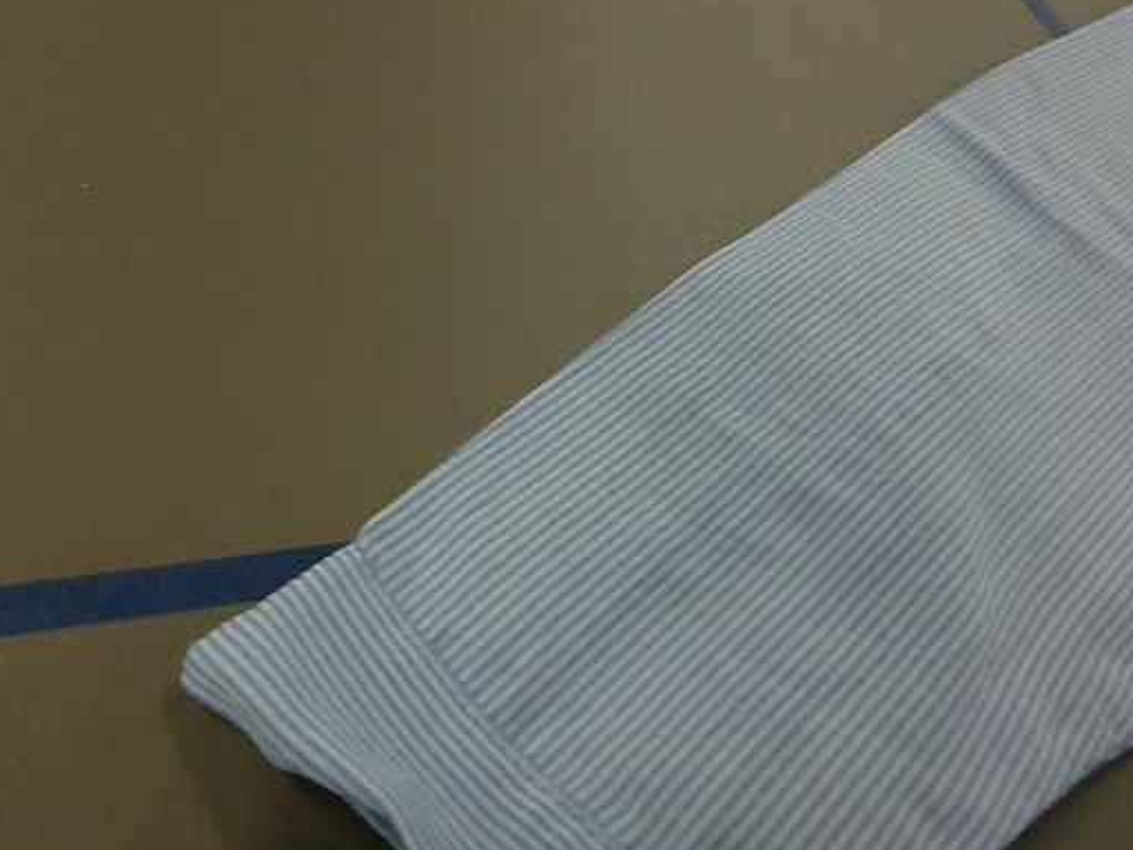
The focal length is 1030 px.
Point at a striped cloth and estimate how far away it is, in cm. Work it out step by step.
Position in the image: (810, 584)
Edge pixels: (662, 295), (1045, 803)
Size in the image = √((1045 − 662)² + (803 − 295)²) = 636 px
True size ≈ 13.8 cm
Depth = focal length × true size ÷ size in the image = 1030 × 13.8 ÷ 636 = 22.3 cm
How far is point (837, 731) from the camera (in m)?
0.202
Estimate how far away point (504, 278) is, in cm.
25.7
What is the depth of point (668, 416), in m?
0.241
